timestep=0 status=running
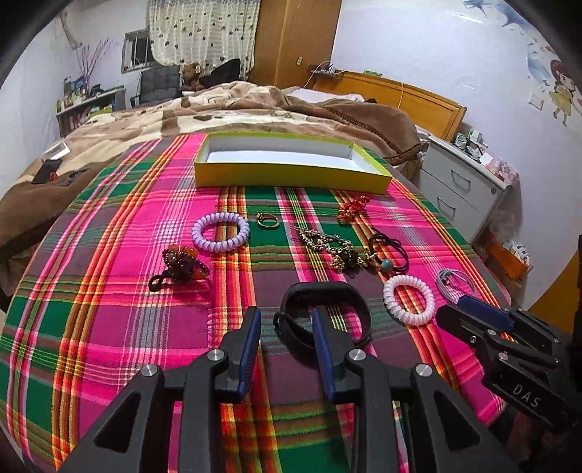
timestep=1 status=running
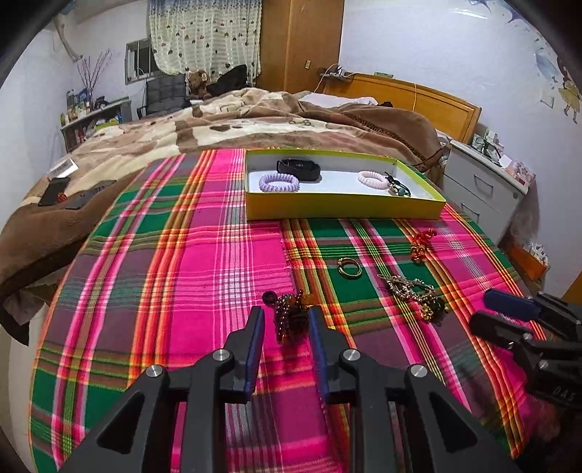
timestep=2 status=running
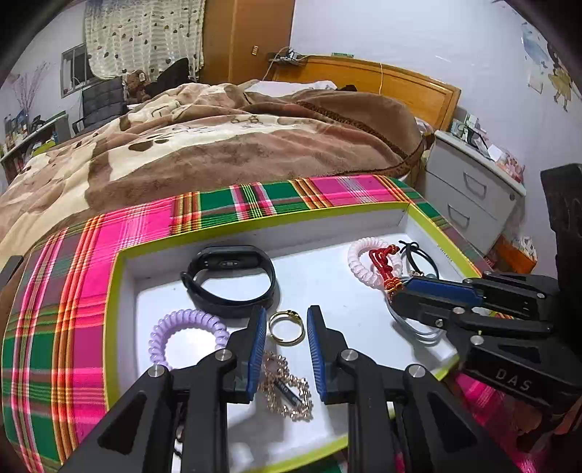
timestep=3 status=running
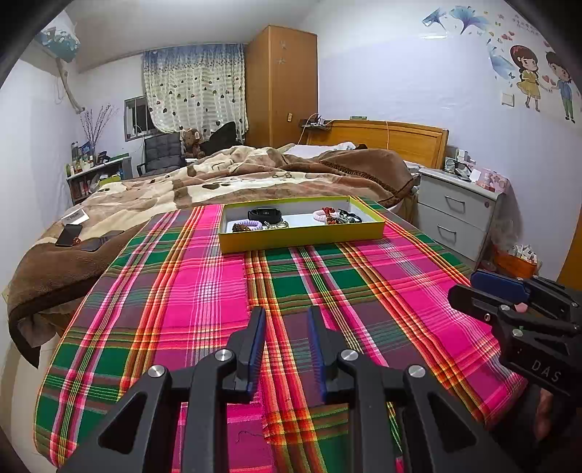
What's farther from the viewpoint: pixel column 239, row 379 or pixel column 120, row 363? pixel column 120, row 363
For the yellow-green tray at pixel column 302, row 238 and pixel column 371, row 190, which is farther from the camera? pixel column 371, row 190
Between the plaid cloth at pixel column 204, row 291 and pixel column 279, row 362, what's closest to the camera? pixel column 279, row 362
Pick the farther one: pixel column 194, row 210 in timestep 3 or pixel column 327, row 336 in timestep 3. pixel column 194, row 210 in timestep 3
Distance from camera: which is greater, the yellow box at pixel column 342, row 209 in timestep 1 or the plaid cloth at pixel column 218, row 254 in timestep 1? yellow box
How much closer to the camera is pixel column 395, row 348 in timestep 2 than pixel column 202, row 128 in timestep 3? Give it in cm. 213.3
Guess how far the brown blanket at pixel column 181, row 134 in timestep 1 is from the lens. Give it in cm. 67.3
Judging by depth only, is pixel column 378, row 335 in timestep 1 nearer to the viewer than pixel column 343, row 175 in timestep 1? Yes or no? yes
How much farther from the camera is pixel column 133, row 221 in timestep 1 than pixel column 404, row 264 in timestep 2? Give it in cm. 3.1
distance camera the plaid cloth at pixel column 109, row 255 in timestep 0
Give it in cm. 16.2
